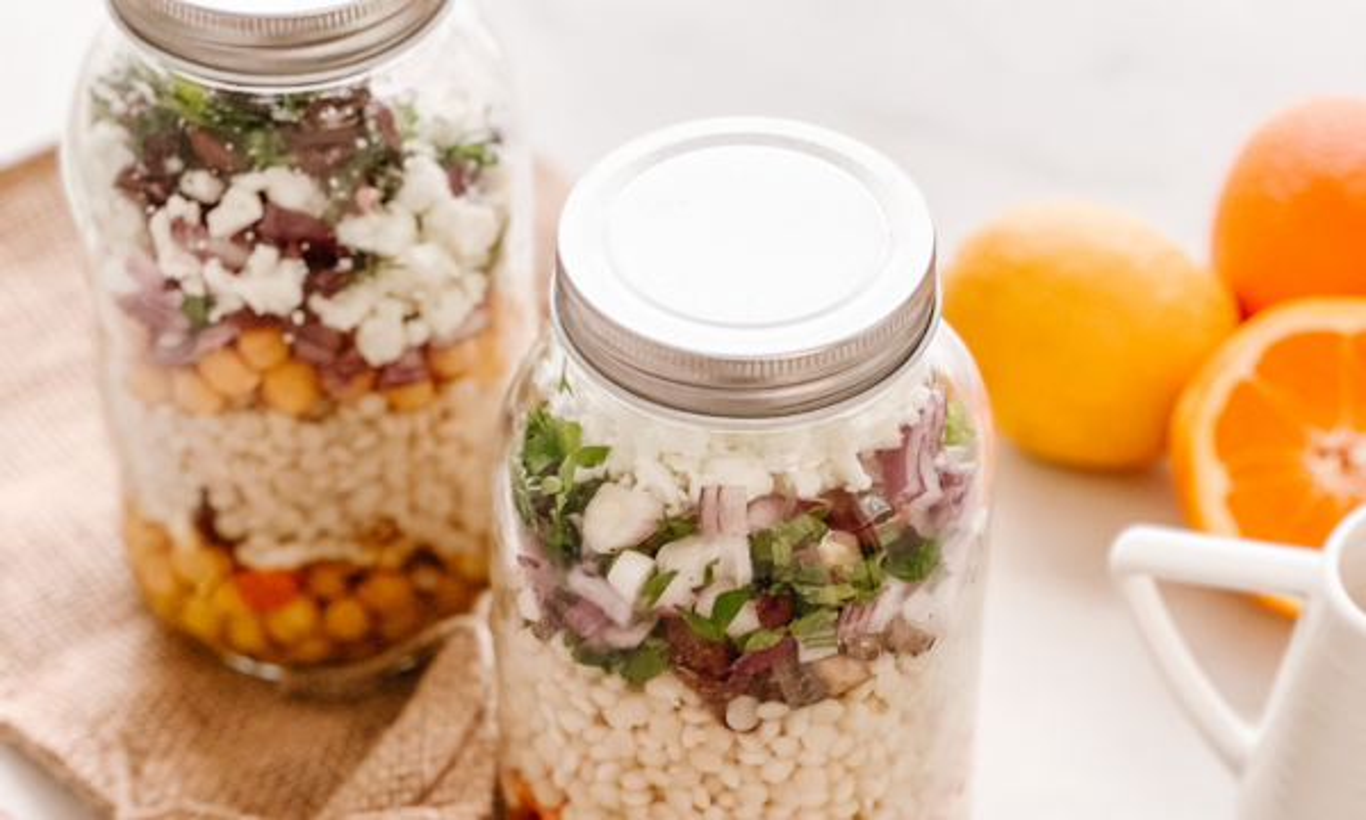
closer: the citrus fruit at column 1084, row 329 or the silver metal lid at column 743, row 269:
the silver metal lid
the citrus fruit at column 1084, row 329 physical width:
6.5 centimetres
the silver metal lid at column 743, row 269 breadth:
7.0 centimetres
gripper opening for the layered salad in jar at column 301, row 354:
9.4 centimetres
